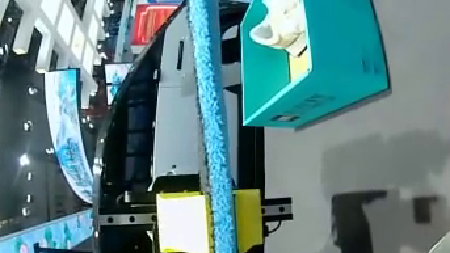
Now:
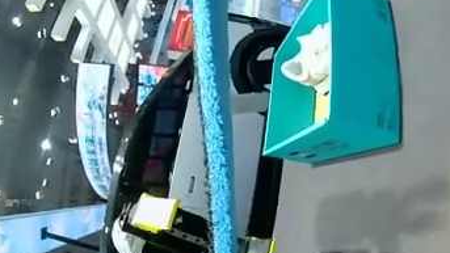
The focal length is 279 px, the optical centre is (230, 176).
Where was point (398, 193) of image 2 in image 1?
[395, 140]
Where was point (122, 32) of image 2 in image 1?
[84, 34]
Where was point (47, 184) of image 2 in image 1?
[32, 199]
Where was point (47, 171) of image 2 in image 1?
[30, 186]
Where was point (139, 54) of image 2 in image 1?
[103, 54]
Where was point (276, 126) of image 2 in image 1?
[251, 94]
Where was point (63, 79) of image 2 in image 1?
[31, 91]
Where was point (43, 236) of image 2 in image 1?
[37, 252]
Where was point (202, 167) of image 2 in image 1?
[182, 155]
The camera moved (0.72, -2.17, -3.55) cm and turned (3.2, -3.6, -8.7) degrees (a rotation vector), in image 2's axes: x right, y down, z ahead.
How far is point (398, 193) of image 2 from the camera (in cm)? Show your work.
Same point in image 1: (395, 140)
Lens distortion: too large to triangulate
Estimated depth: about 37.6 cm
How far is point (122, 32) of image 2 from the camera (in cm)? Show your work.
Same point in image 1: (84, 34)
Lens distortion: too large to triangulate
Estimated depth: about 673.8 cm
